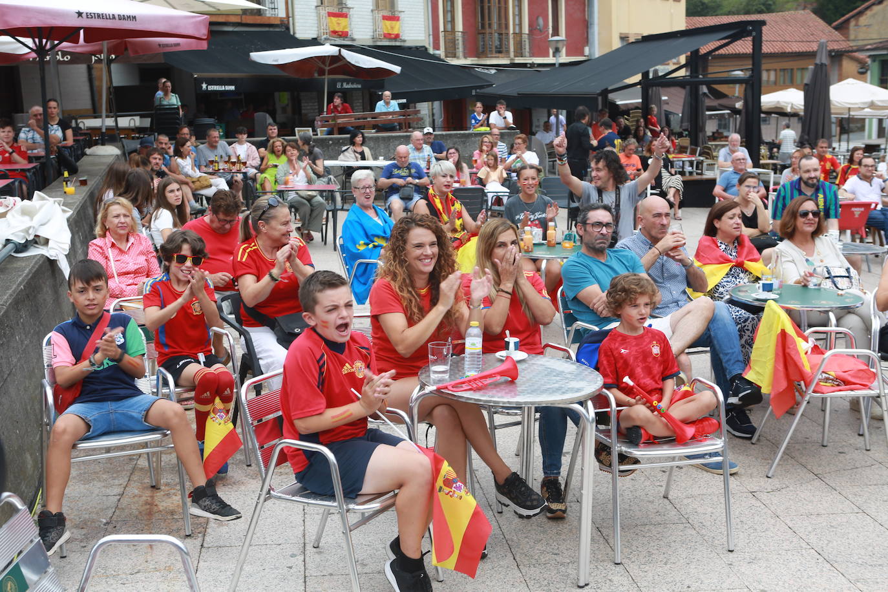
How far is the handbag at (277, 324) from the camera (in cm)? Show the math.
Edges: (240, 298), (291, 343)
True size ≈ 37.8 cm
Apparent size = √((291 − 240)² + (343 − 298)²) = 68 px
Focal length ≈ 860 px
Distance = focal length × true size / apparent size = 860 × 37.8 / 68 = 478.1 cm
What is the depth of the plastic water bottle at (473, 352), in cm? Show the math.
Edges: (474, 320), (472, 375)
True size ≈ 23.6 cm
Apparent size = √((474 − 472)² + (375 − 320)²) = 55 px
Distance = focal length × true size / apparent size = 860 × 23.6 / 55 = 369.0 cm
